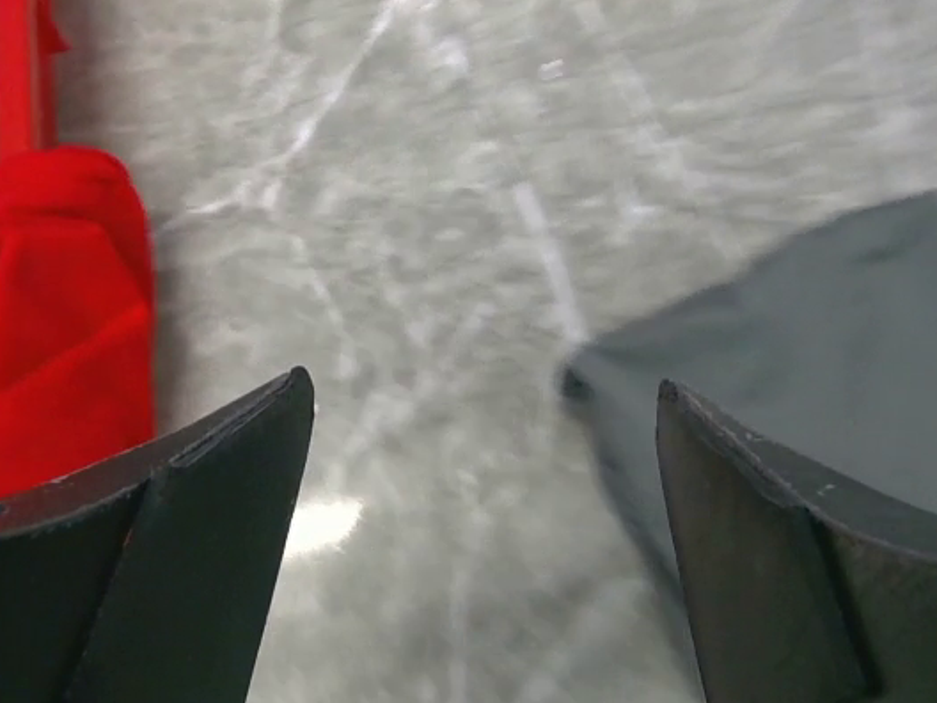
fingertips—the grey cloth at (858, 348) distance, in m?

0.330 metres.

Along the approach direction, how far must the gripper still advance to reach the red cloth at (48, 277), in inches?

3.7 inches.

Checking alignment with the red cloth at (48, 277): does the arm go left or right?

Left.

